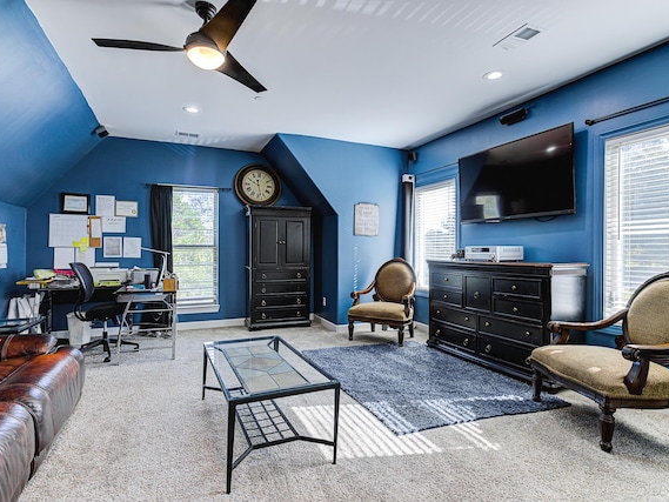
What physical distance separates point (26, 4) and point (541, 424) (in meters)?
4.03

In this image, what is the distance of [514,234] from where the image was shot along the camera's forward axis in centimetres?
378

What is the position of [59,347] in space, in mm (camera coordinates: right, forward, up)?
(-1833, 2442, -642)

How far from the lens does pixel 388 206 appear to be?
5340 millimetres

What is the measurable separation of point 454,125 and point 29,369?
14.5 ft

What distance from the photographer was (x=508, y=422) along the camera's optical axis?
2422 mm

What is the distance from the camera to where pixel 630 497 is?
1695 mm

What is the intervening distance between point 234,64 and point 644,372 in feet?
9.88

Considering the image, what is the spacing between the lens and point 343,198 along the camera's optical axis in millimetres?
5024

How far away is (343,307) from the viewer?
505 cm

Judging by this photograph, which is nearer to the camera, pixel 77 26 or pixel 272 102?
pixel 77 26

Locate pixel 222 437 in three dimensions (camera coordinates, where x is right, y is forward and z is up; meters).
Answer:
(-0.67, 2.22, -1.13)

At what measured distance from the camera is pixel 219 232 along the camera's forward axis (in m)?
5.27

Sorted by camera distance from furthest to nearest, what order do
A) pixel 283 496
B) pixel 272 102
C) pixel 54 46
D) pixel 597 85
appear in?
pixel 272 102
pixel 597 85
pixel 54 46
pixel 283 496

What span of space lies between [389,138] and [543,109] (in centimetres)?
188

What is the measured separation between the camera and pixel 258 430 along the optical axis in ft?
7.34

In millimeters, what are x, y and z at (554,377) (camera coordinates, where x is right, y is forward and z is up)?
(1497, 2513, -865)

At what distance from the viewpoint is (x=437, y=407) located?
264cm

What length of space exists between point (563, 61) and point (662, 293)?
1.84m

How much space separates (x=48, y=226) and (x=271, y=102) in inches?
123

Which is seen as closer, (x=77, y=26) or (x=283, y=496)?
(x=283, y=496)

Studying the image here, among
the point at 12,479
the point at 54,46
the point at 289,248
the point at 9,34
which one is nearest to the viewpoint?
the point at 12,479

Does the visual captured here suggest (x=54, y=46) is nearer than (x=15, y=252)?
Yes
